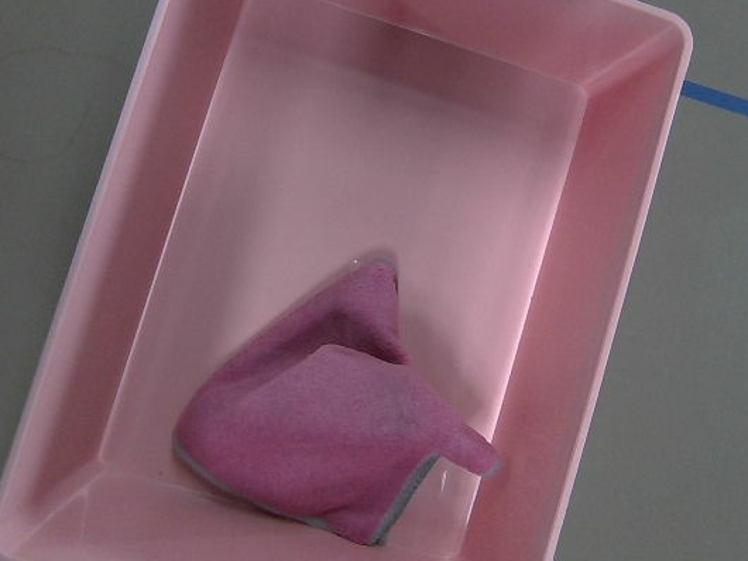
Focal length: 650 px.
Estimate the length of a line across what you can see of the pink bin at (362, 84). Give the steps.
Actual size ≈ 24.5 cm
Edge pixels: (92, 205), (602, 371)
Size in pixels = √((602 - 92)² + (371 - 205)²) = 536 px
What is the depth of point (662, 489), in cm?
41.2
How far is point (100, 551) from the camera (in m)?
0.302
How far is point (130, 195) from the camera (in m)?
0.316
